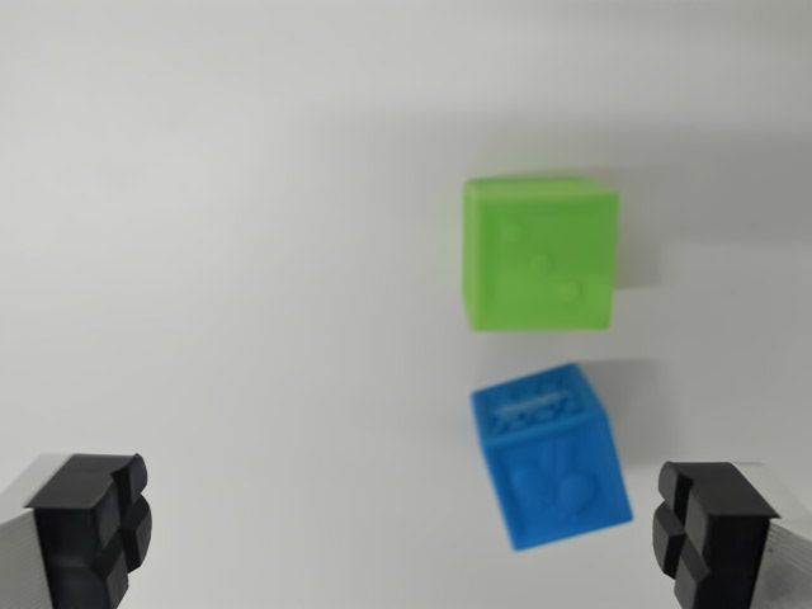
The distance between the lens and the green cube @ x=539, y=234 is 10 inches.
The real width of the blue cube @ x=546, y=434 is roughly 2 inches.
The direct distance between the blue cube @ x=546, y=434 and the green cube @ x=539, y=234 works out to 3 inches.
